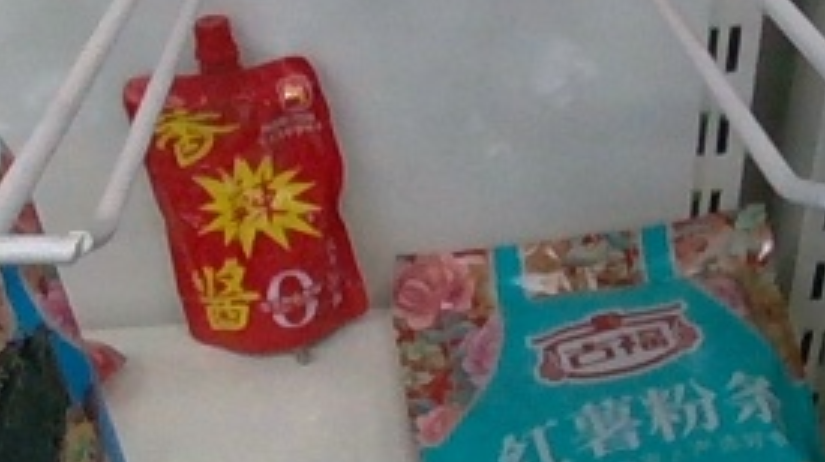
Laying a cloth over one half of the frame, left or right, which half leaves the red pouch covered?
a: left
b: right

a

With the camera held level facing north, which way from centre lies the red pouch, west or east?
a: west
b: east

a

